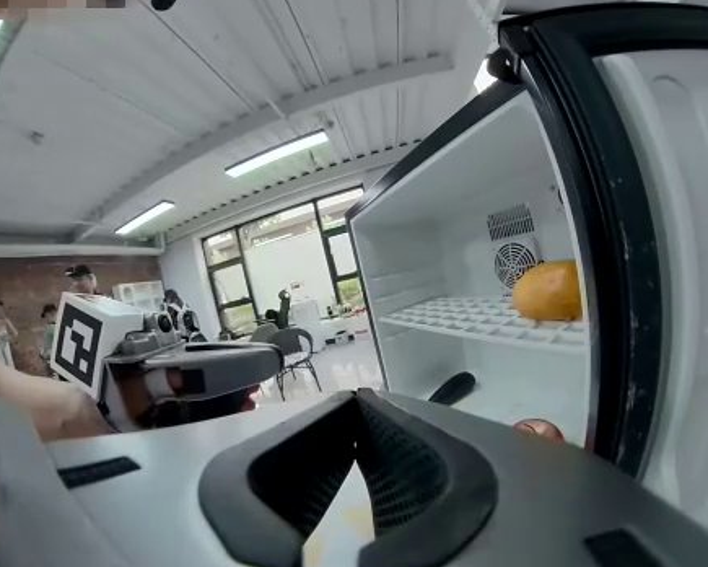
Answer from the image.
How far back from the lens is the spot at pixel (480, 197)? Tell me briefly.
15.3 inches or so.
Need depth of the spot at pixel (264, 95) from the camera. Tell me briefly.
69.3 inches from the camera.
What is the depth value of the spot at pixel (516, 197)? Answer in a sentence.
Its depth is about 13.4 inches.
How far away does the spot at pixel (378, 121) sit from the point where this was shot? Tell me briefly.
Around 103.7 inches.
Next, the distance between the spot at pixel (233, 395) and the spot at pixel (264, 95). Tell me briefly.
Estimated: 96.3 inches.
